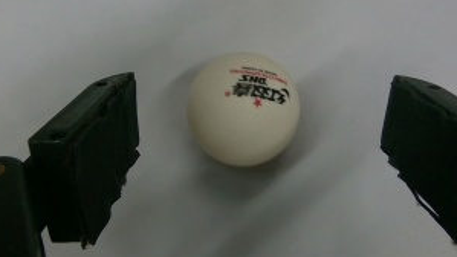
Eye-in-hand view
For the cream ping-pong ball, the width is 3.5 cm.
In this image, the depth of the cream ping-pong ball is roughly 9.8 cm.
